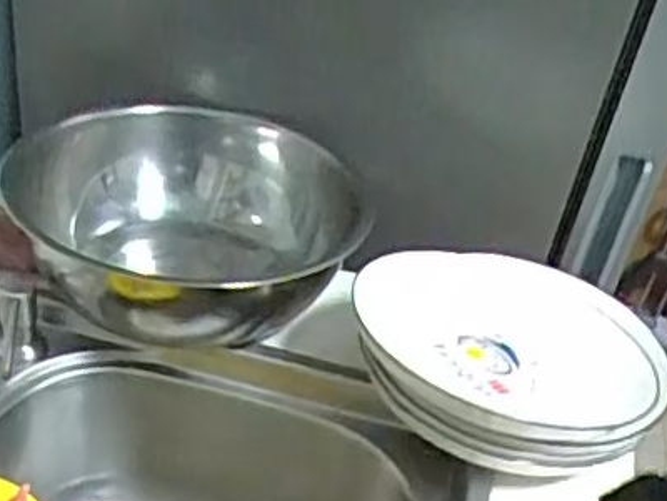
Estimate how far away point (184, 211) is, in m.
0.663
